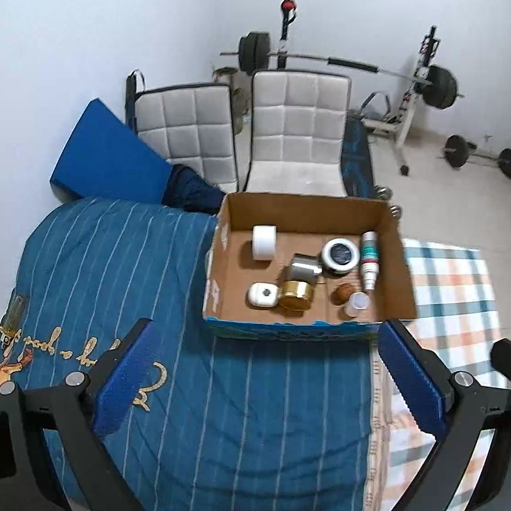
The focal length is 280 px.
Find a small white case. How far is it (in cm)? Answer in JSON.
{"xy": [262, 295], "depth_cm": 49.1}
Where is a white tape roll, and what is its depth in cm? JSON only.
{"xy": [264, 242], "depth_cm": 50.7}
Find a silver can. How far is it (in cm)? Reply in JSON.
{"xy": [302, 270], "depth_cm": 48.1}
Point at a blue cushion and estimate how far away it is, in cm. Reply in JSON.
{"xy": [107, 155], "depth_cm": 70.7}
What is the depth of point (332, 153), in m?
1.159
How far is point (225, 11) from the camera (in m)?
1.463
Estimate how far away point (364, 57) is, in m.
1.642
